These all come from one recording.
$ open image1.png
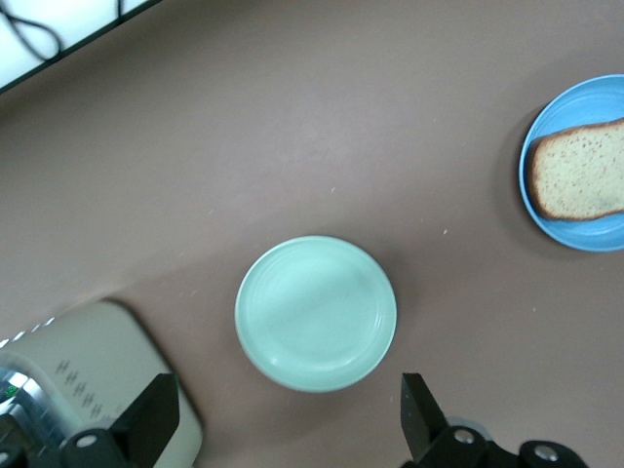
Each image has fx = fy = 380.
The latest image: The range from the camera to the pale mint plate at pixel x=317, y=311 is 485 millimeters.
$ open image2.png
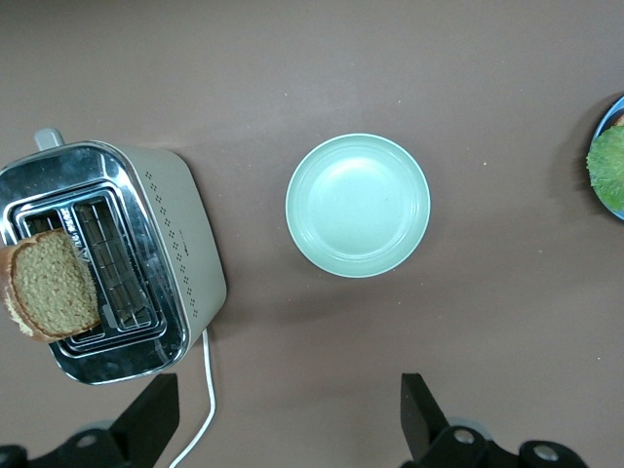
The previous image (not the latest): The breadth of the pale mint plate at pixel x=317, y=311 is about 199 millimeters.
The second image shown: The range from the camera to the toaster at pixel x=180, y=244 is 424 millimeters.
